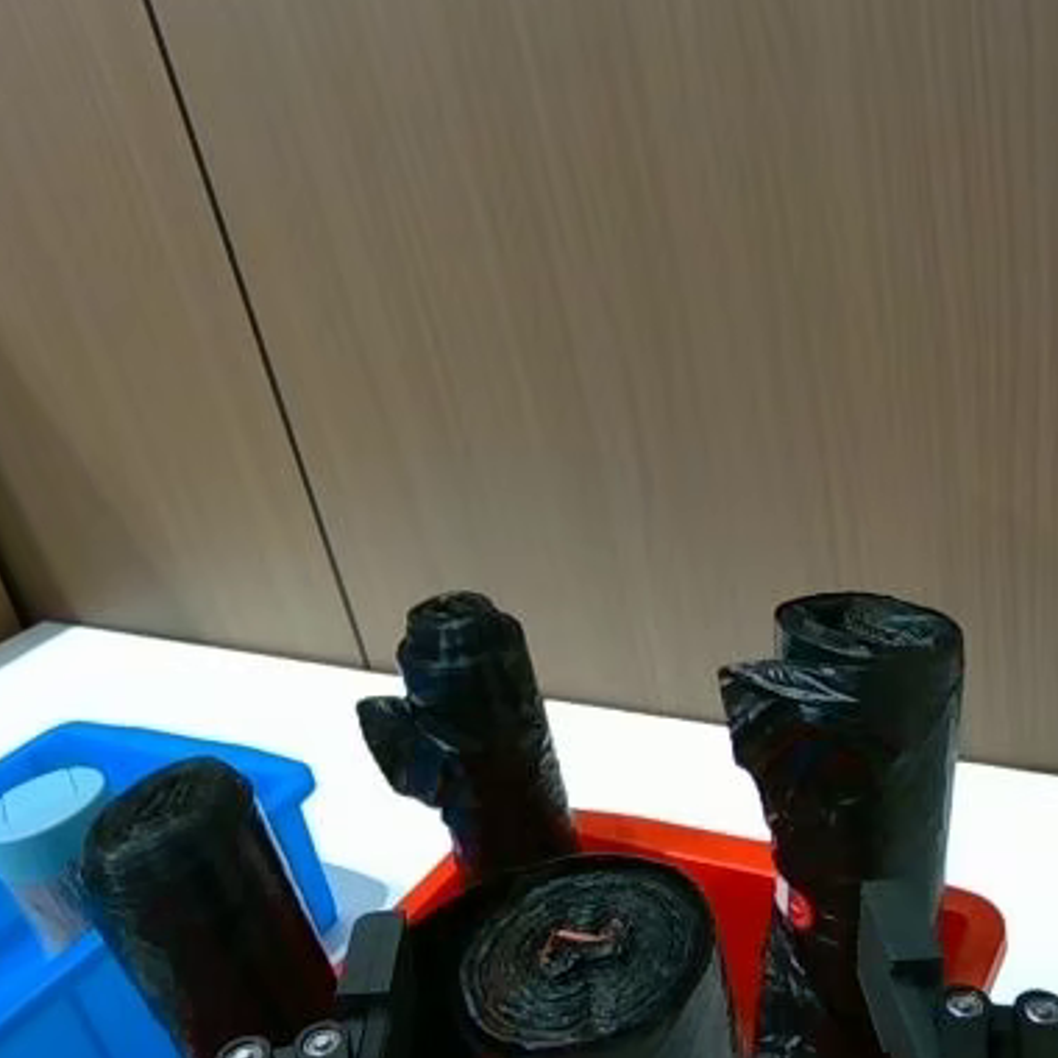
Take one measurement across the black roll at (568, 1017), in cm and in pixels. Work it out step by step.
True size ≈ 4.1 cm
Endpoints: (469, 1032), (728, 993)
Size in the image = √((728 − 469)² + (1032 − 993)²) = 262 px
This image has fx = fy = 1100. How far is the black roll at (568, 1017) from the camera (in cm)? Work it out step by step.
Distance = focal length × true size / size in the image = 1100 × 4.1 / 262 = 17.2 cm
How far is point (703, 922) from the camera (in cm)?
17.6
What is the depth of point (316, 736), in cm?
61.6
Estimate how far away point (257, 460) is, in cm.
64.9
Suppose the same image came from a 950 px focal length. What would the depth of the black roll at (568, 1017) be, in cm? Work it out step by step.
Distance = focal length × true size / size in the image = 950 × 4.1 / 262 = 14.9 cm
